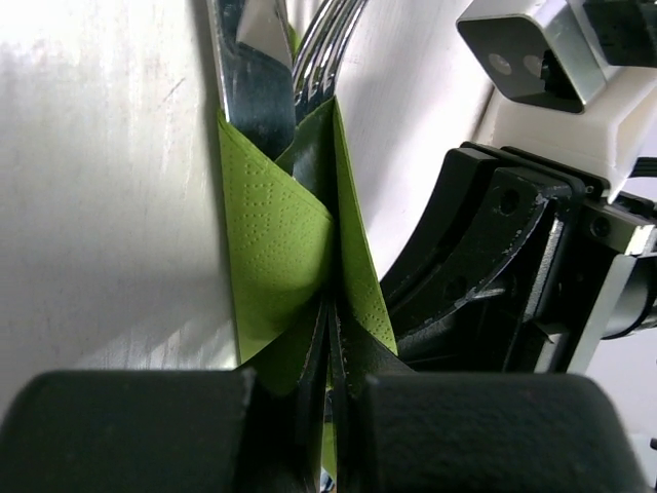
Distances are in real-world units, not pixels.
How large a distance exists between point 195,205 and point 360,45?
0.080 m

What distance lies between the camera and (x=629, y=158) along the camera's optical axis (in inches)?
5.09

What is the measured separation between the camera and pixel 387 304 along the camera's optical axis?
0.161m

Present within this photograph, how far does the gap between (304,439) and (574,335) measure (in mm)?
123

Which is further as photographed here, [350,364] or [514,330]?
[514,330]

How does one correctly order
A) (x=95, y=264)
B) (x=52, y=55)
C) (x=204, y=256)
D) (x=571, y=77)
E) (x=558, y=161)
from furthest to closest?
(x=558, y=161), (x=571, y=77), (x=204, y=256), (x=95, y=264), (x=52, y=55)

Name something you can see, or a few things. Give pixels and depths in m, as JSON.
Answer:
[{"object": "utensils", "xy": [257, 72], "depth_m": 0.089}, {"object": "paper napkin", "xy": [272, 241], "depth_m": 0.111}]

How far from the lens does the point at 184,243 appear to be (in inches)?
3.72

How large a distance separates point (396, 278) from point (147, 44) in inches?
4.86

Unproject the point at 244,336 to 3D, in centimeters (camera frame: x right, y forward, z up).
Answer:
(-2.4, 13.4, -2.8)

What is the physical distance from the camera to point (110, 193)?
0.071 metres

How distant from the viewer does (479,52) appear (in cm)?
14.5

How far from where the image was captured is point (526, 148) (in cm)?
15.8

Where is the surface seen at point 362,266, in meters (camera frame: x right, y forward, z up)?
(0.014, 0.125, -0.004)

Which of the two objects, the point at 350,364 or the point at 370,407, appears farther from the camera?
the point at 350,364

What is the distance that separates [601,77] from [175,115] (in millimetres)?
133

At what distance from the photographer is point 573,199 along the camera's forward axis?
5.04 inches

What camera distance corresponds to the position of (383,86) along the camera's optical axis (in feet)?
0.542
